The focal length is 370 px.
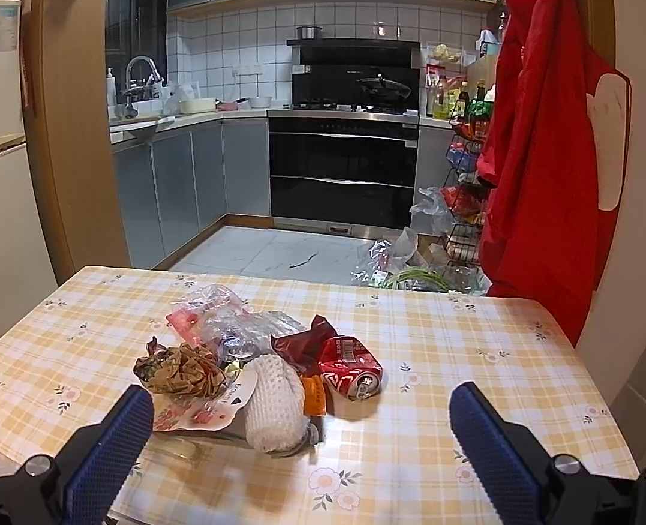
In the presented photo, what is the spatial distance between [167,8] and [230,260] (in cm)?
205.3

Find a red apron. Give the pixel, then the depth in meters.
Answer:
[543,141], 0.628 meters

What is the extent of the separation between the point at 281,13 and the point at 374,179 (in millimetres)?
1499

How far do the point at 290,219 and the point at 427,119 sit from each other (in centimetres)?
109.0

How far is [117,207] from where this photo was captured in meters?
1.299

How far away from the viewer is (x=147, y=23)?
87.92 inches

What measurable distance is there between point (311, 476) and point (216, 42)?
9.942ft

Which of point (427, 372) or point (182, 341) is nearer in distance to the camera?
point (427, 372)

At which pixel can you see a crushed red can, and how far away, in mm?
(354,366), 511 mm

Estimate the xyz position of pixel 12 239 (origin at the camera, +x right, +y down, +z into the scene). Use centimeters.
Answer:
(-97.4, -9.3, 86.0)

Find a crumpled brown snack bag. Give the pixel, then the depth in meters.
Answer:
(180, 369), 0.419 meters

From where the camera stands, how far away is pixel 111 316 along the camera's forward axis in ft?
2.223

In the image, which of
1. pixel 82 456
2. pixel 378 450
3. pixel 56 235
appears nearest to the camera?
pixel 82 456

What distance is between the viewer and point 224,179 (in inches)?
93.11

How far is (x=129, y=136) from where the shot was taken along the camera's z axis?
1390 millimetres

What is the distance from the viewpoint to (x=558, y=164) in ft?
2.047

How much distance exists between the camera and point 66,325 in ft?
2.075

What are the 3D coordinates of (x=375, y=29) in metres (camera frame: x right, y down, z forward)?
(0.392, -1.655, 2.229)

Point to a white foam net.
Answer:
(276, 402)

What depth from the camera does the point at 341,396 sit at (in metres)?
0.520

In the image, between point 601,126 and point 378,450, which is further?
point 601,126
